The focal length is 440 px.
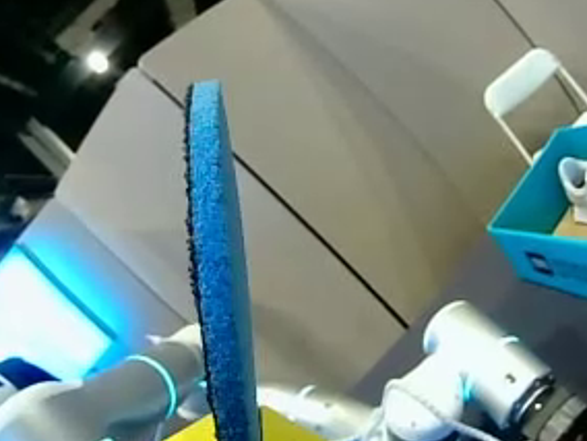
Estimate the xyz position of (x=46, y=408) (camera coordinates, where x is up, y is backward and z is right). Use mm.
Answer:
(-175, -331, -228)

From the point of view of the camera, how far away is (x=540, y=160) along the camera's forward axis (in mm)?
790

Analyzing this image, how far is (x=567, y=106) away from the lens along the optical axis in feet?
6.057

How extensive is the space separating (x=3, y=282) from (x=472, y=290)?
1.863m

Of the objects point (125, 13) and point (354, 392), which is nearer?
point (354, 392)

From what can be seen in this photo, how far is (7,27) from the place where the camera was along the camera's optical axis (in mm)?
3794

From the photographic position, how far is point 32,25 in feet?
13.336

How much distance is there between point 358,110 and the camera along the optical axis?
75.80 inches

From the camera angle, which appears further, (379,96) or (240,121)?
(379,96)

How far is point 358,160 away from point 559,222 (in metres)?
1.134

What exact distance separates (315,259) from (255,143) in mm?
520

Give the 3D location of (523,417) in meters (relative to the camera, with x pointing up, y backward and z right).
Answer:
(-0.221, -0.420, 0.275)

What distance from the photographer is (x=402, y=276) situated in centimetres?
186.5

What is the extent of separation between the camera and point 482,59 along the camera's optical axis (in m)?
1.863

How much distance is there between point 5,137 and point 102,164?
14.958 feet

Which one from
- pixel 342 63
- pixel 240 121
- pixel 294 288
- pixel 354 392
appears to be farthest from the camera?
pixel 342 63

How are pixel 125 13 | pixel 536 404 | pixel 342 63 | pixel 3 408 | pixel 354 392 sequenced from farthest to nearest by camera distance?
pixel 125 13 > pixel 342 63 > pixel 354 392 > pixel 536 404 > pixel 3 408

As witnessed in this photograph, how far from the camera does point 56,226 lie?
6.113ft

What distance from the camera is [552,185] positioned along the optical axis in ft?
2.622

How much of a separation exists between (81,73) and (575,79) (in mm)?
5597

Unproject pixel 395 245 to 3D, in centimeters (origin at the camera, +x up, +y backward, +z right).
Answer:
(-10.5, -187.7, 45.0)

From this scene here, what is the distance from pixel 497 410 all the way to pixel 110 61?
19.333 feet
